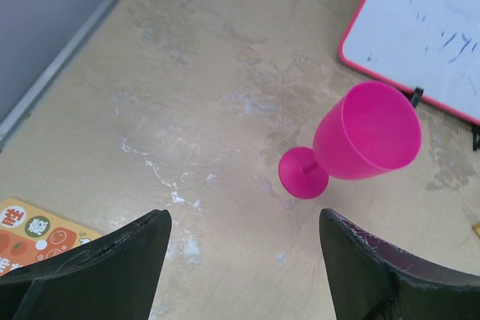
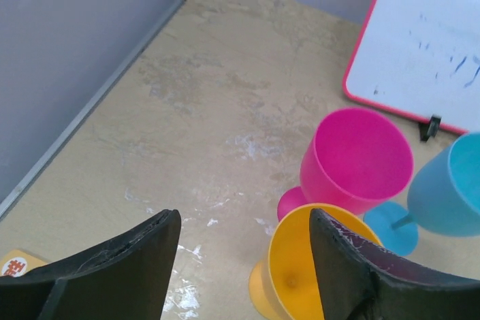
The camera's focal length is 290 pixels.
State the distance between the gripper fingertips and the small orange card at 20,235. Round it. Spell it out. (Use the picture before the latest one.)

Twenty-seven centimetres.

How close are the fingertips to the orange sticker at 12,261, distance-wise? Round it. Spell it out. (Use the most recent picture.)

Thirty centimetres.

